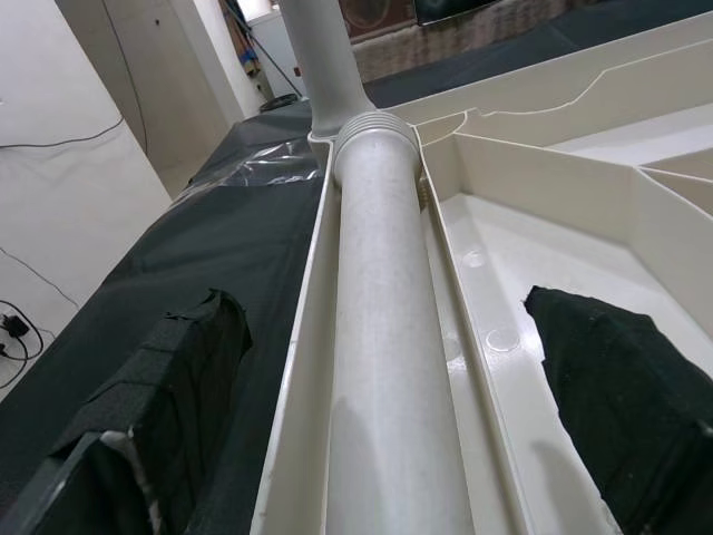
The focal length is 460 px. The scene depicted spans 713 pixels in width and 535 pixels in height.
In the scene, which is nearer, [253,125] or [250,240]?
[250,240]

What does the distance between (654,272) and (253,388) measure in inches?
6.37

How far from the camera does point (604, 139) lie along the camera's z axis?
0.856 ft

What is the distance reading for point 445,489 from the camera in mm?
98

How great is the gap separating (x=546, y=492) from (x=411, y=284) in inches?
2.81

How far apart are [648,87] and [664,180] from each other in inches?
5.59

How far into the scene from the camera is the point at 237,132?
0.55 m

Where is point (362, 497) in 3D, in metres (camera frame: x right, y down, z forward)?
(-0.001, 0.048, 0.097)

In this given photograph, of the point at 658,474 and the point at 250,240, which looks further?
the point at 250,240

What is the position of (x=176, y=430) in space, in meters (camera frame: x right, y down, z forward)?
(-0.030, 0.024, 0.070)

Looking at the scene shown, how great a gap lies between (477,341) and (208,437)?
0.10 meters

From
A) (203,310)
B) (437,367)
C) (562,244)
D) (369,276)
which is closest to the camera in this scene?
(203,310)

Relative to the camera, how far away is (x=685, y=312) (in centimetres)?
15.0

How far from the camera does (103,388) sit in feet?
0.22

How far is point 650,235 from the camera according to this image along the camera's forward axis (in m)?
0.17

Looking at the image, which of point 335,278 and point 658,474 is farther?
point 335,278

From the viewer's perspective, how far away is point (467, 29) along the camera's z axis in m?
0.86

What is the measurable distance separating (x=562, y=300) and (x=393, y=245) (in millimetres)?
87

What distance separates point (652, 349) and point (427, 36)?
939 millimetres

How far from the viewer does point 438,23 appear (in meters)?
0.86

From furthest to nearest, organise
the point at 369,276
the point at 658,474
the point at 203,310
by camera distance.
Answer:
the point at 369,276
the point at 203,310
the point at 658,474

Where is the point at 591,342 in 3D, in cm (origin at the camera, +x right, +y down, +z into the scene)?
(3.9, 1.2, 7.9)

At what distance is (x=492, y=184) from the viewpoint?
9.37 inches
